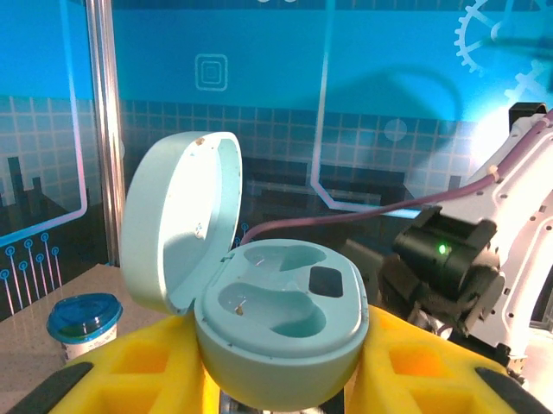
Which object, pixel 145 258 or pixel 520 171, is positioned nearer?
pixel 145 258

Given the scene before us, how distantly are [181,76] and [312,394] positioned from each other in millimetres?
782

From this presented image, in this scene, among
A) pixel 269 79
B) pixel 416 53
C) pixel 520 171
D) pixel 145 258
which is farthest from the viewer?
pixel 269 79

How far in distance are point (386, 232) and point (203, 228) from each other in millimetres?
683

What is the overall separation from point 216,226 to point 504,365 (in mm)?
424

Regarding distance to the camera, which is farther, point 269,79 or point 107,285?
point 107,285

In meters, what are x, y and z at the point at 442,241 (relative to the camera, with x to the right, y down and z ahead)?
(0.137, 0.029, 0.275)

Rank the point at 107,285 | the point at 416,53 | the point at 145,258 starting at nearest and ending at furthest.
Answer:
the point at 145,258
the point at 416,53
the point at 107,285

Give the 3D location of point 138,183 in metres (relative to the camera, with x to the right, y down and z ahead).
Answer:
(-0.025, -0.004, 0.061)

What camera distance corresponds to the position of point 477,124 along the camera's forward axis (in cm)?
63.7

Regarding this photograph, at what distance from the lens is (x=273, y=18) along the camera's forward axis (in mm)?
666

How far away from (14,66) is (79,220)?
33.4 cm

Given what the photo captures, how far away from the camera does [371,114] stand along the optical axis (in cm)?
67.5

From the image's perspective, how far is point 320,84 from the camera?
0.681 m

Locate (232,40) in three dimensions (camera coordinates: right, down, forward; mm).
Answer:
(-90, -346, 695)

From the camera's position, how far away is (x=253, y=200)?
0.780 m

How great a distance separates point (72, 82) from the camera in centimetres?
70.2

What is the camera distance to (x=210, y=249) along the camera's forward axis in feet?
0.345

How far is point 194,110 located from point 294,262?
0.728m

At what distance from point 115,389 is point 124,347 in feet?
0.037

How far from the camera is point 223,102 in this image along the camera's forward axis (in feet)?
2.413

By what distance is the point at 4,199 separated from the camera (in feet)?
1.965

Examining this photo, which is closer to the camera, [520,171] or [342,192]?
[520,171]
